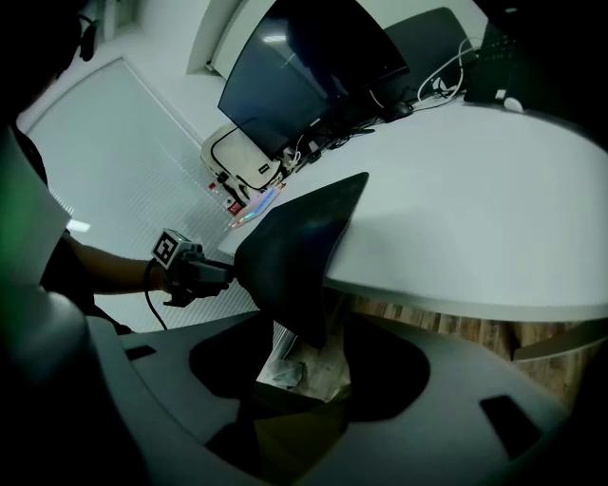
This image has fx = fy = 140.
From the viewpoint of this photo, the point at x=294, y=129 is 440 mm away.
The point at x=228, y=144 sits 507 mm from the camera.
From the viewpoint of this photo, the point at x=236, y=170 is 536 mm away.
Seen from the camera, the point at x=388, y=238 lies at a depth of 91 mm.
